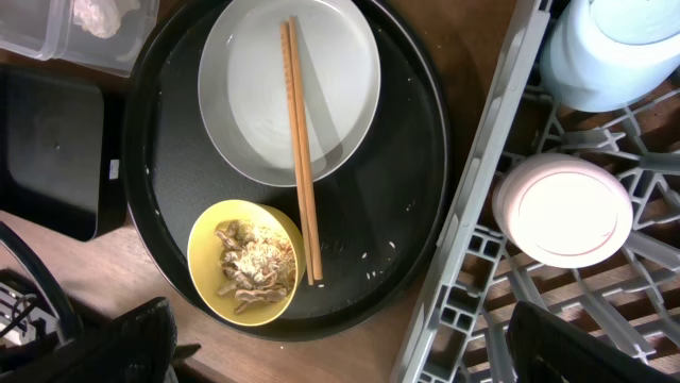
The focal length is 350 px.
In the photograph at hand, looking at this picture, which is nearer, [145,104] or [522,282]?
[522,282]

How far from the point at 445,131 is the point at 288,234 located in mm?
157

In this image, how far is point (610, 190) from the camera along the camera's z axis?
171 mm

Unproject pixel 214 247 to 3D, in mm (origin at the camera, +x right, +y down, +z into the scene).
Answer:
(-128, 59, 358)

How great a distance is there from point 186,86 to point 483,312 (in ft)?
1.22

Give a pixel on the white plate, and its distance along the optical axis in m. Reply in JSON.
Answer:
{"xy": [250, 96], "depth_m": 0.348}

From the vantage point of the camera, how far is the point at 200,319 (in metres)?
0.41

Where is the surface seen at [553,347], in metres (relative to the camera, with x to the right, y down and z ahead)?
(0.048, 0.035, 0.076)

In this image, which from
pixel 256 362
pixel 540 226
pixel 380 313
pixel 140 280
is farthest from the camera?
pixel 140 280

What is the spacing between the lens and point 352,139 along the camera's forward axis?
31.4cm

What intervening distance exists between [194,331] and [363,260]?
0.24 m

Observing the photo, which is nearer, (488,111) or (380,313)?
(488,111)

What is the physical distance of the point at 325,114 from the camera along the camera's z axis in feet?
1.06

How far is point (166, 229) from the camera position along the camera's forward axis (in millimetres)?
407

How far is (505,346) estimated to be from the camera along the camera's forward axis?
0.26 metres

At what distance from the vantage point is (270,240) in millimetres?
347

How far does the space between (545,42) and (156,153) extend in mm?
393

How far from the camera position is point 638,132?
0.770 feet
